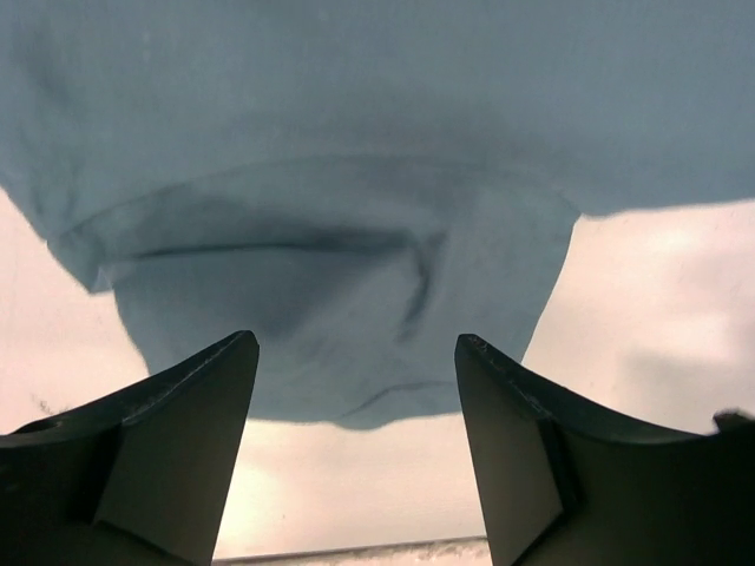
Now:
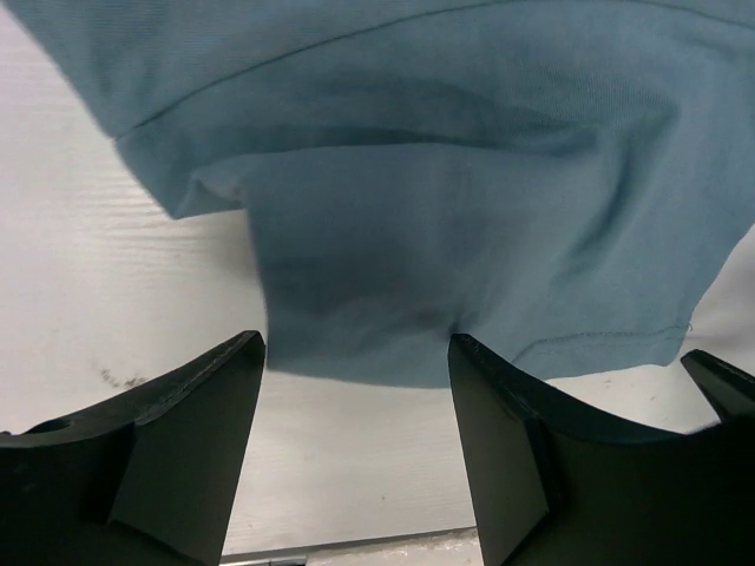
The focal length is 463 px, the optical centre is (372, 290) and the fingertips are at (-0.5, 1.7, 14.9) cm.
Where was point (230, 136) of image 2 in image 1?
[131, 239]
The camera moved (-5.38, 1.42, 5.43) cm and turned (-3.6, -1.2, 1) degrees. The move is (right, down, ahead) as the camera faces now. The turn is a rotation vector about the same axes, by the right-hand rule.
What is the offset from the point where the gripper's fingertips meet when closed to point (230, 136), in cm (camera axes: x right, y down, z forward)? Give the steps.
Match in image 1: (131, 239)
Lens distortion: small
With the camera's turn undone = (131, 239) rotated by (3.6, 1.2, -1) degrees = (140, 214)
Disparity in x = 140 - 230 = -90 px
Pixels from centre = 140 - 372 = -232 px
Depth = (focal length * move right - pixels from centre * move ahead) / disparity = (463 * (-5.38) - (-232) * 5.43) / (-90) = (-2490.94 - (-1259.76)) / (-90) = -1231.18 / (-90) = 13.7 cm
Right of the camera = (x - centre x) * depth / focal length = (230 - 372) * 13.7 / 463 = -4.2 cm
Down from the camera = (y - centre y) * depth / focal length = (136 - 290) * 13.7 / 463 = -4.6 cm
Offset = (right, down, depth) - fingertips = (-4.2, -4.6, 13.7) - (-0.5, 1.7, 14.9) = (-3.7, -6.3, -1.2) cm
If I closed now, would that point be between the fingertips? no
